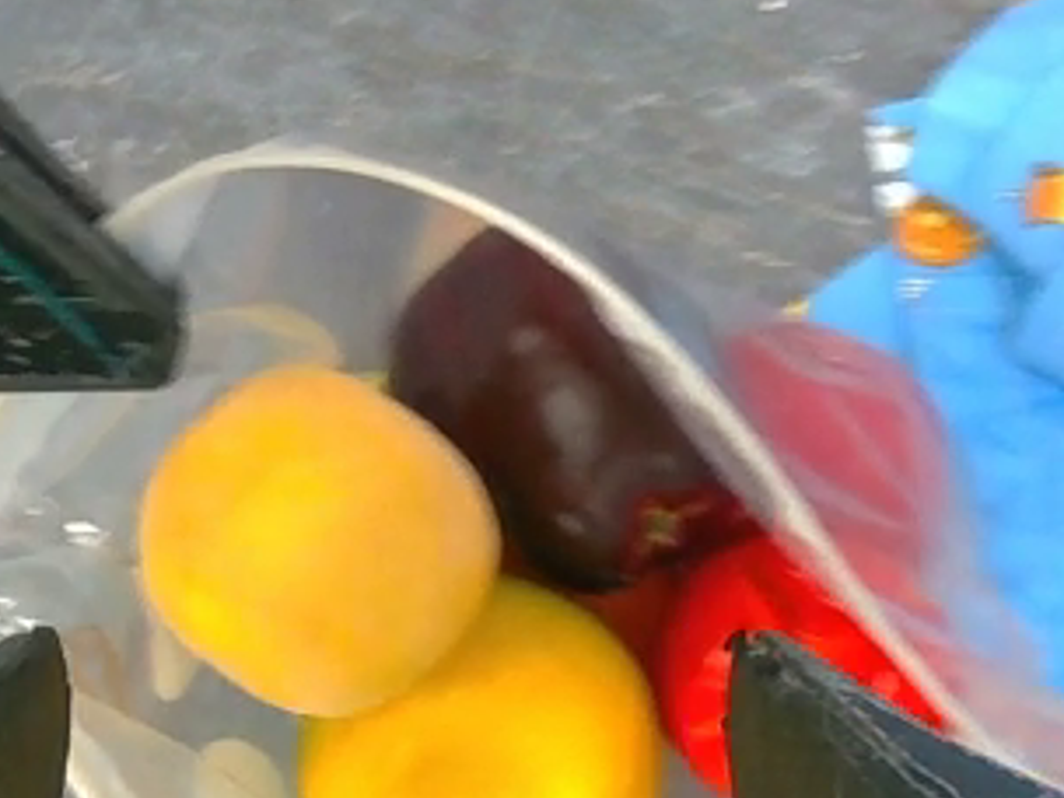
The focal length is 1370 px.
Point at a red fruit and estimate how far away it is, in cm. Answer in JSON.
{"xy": [505, 358], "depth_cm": 28.6}
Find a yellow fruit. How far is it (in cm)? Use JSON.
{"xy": [320, 544], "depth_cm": 23.4}
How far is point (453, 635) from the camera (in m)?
0.249
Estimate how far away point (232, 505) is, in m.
0.235
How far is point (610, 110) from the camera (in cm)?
45.3
